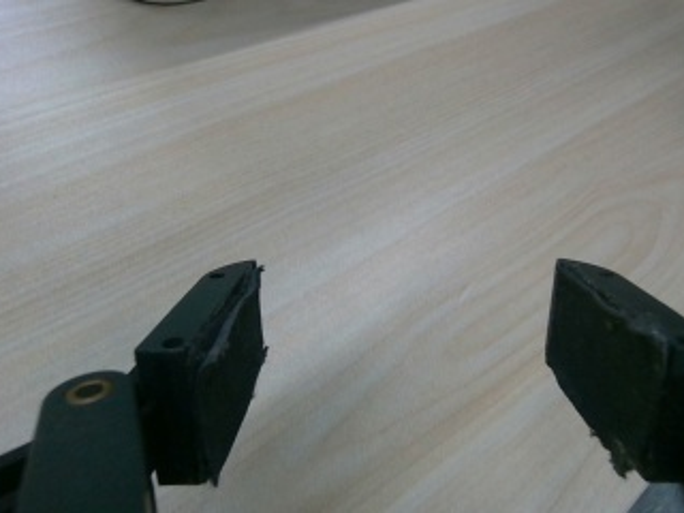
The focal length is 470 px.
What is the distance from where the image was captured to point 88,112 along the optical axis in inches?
7.06

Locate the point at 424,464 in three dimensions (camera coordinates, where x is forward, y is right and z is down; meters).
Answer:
(0.130, 0.023, 0.059)

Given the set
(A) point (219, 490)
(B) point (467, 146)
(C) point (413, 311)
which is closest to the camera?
(A) point (219, 490)

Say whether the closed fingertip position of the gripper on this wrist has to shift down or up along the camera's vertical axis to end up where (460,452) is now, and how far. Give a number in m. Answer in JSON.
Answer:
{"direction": "down", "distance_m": 0.049}

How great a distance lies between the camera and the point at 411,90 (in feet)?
0.700

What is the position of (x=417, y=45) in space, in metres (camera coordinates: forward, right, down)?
(0.233, 0.039, -0.107)

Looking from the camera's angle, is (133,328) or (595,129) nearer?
(133,328)

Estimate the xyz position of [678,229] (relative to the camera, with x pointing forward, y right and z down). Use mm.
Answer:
(192, 146, -12)

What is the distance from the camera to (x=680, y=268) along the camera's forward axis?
0.180 metres

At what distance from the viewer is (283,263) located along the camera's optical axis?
15.7 centimetres

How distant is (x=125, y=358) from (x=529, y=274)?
5.39 inches

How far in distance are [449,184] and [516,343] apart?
0.069 m

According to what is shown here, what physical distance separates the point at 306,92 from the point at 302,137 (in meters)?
0.027

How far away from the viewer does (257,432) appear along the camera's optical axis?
0.129 m

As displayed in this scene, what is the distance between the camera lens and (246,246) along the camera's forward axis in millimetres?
159

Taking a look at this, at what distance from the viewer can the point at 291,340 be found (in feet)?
0.471

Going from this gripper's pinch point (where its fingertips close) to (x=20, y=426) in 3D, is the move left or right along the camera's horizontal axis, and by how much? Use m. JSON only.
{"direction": "left", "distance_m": 0.098}

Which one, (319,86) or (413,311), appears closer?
(413,311)

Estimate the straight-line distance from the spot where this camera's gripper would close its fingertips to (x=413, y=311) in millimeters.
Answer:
44

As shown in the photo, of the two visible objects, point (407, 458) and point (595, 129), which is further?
point (595, 129)

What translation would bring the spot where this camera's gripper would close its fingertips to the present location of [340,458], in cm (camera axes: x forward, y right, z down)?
(1.5, -1.7, 4.8)

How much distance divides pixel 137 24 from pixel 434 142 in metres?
0.141

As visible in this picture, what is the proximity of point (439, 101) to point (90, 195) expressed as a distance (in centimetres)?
14.8

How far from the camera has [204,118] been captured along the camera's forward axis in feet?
0.610

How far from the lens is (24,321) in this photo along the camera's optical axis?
0.447 ft

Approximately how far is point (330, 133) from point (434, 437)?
0.122 m

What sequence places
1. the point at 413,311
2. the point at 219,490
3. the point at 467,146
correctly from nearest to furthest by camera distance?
the point at 219,490, the point at 413,311, the point at 467,146
